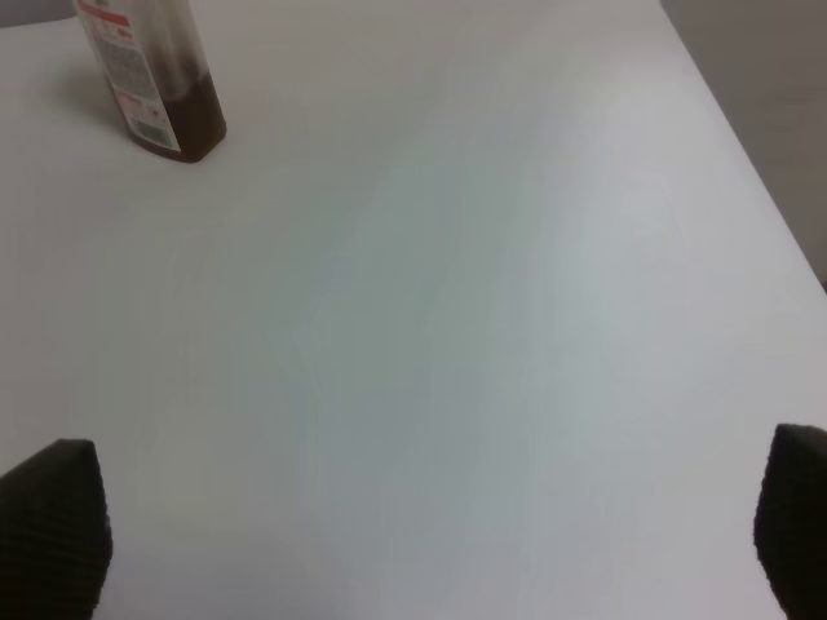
(1) In this camera frame, is the bottle above or below where the gripper is pointing, i.e. should it move up or down?
A) down
B) up
Solution: B
(2) Should you shift left or right to be lined up with the bottle?
A) right
B) left
Solution: B
(3) depth from camera for the bottle
A) 0.412 m
B) 0.881 m
Solution: A
